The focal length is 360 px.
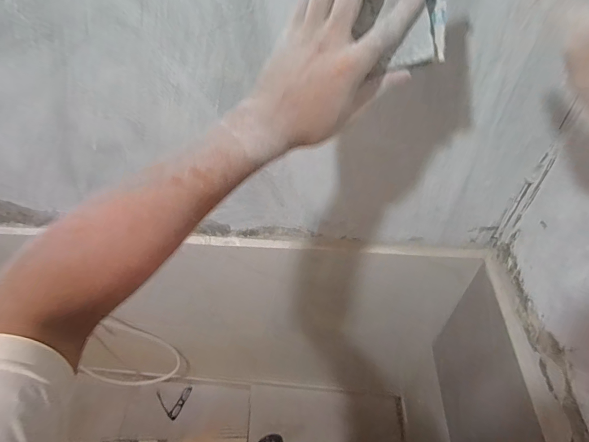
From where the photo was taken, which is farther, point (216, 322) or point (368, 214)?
point (216, 322)

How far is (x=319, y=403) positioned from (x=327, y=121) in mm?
1340

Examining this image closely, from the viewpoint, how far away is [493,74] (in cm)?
40.4

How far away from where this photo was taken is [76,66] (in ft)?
1.54

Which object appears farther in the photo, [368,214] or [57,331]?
[368,214]

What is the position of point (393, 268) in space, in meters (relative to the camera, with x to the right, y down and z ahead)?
(0.397, 0.191, 1.414)

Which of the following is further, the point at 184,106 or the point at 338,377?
the point at 338,377

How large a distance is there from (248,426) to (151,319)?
1.962 feet

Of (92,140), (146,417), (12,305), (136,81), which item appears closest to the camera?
(12,305)

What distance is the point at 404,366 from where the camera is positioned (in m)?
1.37

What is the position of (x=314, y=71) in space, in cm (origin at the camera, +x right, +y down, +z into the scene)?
(1.6, -11.9, 29.2)

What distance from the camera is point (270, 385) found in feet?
4.77

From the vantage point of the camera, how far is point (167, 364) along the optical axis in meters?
1.55

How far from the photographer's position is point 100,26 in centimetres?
42.2

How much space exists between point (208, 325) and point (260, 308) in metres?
0.24

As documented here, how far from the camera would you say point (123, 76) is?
47.1 centimetres

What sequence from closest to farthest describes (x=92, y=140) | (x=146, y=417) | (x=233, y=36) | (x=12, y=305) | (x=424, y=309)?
(x=12, y=305)
(x=233, y=36)
(x=92, y=140)
(x=424, y=309)
(x=146, y=417)

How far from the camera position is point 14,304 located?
26.2 centimetres

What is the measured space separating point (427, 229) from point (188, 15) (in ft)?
1.57

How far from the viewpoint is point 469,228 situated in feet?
2.00

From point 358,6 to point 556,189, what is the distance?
362 millimetres

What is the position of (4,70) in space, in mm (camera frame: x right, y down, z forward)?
(-378, -194, 484)

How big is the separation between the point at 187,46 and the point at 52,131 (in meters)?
0.28
